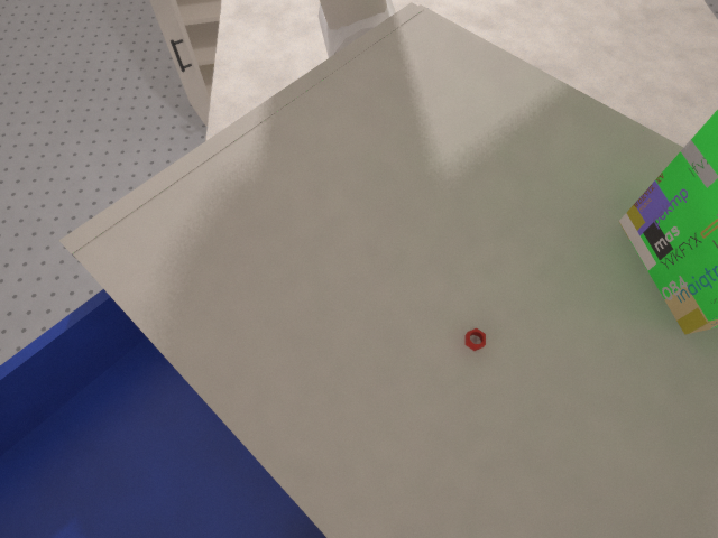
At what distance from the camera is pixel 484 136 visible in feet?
1.024

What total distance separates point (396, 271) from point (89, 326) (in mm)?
194

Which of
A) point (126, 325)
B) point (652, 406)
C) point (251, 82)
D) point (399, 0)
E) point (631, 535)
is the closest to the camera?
point (631, 535)

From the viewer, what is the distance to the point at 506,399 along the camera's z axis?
22.8cm

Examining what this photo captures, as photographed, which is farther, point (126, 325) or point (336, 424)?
point (126, 325)

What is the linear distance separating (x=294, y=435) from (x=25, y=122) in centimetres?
217.1

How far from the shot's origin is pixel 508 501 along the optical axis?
0.207 metres

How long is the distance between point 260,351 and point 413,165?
0.497ft

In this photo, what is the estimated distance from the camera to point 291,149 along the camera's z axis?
0.305 meters

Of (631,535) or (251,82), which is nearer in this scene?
(631,535)

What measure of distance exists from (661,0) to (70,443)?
1173 millimetres

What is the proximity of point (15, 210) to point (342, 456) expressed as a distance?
1.885m

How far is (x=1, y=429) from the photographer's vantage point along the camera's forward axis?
0.287 meters

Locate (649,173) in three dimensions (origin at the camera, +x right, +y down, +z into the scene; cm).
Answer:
(18.6, -6.2, 29.8)

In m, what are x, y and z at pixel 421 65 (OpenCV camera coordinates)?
(0.046, -0.152, 0.346)

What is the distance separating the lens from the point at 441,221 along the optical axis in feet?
0.915

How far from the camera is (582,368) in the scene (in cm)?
23.6

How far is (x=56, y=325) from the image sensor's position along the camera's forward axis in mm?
277

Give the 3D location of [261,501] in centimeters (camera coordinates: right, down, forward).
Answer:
(-6.1, 14.6, 29.1)

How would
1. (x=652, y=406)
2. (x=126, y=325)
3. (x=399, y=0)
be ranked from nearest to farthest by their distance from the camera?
(x=652, y=406) → (x=126, y=325) → (x=399, y=0)

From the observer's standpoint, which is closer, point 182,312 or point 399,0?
point 182,312

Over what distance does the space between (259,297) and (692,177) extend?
0.224m

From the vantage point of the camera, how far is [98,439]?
30.8cm
